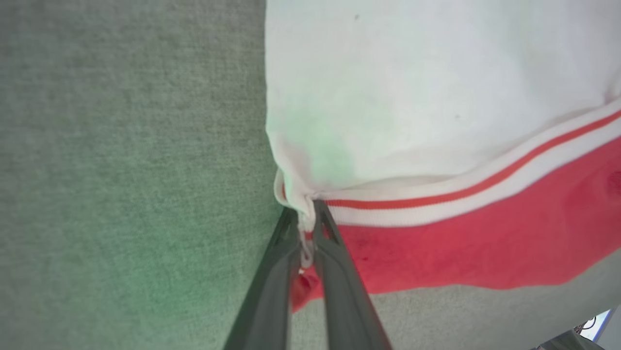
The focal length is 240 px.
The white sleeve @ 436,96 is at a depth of 91 mm.
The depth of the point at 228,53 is 71 mm.
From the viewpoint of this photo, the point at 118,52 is 64 mm away.
